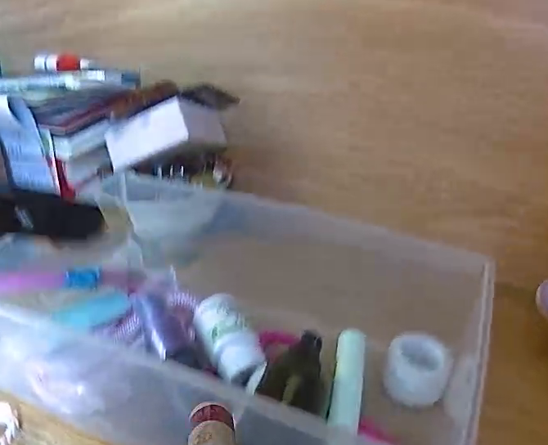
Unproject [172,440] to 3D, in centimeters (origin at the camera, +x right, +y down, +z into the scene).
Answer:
(-4.2, 9.2, 19.7)

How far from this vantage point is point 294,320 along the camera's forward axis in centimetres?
32.6

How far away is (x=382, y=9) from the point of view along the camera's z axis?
0.351m

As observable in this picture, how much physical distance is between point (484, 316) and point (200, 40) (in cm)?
31.4

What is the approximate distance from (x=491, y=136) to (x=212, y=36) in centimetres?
23.2

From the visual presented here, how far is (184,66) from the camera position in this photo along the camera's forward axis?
425mm

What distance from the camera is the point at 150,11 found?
41.3 centimetres

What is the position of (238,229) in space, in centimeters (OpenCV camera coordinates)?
(-2.3, 0.4, 32.6)

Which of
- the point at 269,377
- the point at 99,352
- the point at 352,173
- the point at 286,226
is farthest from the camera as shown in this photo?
the point at 352,173

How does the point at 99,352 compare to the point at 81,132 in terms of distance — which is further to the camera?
the point at 81,132

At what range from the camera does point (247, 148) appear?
1.418ft

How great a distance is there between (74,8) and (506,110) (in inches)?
15.11

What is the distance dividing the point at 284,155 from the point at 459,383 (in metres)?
0.244

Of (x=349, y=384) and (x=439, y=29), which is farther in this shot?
(x=439, y=29)

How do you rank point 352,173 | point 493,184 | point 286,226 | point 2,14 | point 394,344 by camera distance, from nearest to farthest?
1. point 394,344
2. point 286,226
3. point 493,184
4. point 352,173
5. point 2,14

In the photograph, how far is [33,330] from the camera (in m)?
0.198

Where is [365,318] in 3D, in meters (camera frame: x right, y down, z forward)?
(0.058, 0.059, 0.313)

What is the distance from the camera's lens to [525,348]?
317 mm

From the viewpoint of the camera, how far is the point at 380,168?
0.398m

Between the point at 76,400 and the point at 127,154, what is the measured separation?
0.711 feet

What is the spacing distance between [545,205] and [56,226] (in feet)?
1.125

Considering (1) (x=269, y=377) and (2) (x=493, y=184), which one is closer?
(1) (x=269, y=377)

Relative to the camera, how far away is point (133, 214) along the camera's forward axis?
360 millimetres
